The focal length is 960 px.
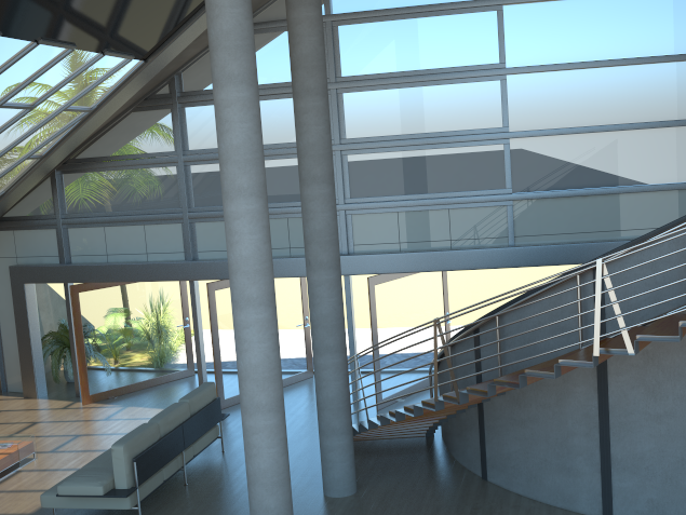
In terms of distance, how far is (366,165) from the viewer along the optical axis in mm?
14126

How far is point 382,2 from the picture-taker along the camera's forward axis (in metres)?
13.8

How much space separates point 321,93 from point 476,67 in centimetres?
420

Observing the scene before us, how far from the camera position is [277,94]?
563 inches

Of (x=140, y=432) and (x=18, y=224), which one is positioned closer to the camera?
(x=140, y=432)

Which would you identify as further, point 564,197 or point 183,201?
point 183,201

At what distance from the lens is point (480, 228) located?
13.9 metres

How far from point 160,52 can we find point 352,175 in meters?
3.24

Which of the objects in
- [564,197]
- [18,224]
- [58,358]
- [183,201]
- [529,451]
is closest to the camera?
[529,451]

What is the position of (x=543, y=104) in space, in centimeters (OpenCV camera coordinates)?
(284, -217, 1356)

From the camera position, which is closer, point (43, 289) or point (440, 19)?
point (440, 19)

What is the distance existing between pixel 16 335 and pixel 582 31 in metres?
10.4

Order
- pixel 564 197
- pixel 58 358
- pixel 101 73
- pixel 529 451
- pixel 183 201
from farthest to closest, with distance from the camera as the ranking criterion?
pixel 58 358, pixel 183 201, pixel 564 197, pixel 101 73, pixel 529 451

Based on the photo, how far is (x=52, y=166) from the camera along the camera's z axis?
15242 mm

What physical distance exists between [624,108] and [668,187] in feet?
4.16

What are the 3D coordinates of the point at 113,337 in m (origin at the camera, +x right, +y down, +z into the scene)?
(-3.81, 1.33, 16.00)

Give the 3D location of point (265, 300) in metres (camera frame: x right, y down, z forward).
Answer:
(-0.65, 0.36, 8.07)

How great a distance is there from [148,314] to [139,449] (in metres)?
6.40

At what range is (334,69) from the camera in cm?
1400

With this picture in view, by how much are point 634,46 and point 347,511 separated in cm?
762

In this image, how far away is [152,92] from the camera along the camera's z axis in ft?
48.8

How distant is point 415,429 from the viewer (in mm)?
11954

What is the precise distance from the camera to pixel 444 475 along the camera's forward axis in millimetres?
11013
